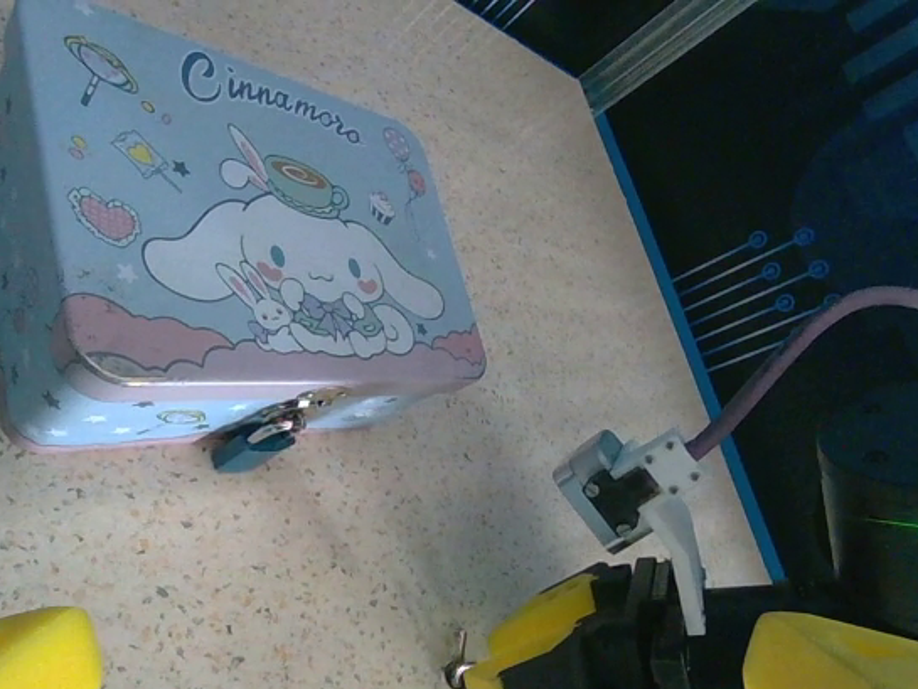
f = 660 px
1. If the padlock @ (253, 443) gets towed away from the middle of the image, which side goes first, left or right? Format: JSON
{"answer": "left"}
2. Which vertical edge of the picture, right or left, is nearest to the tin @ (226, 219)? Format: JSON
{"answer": "left"}
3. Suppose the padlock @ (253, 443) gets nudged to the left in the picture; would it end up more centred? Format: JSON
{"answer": "no"}
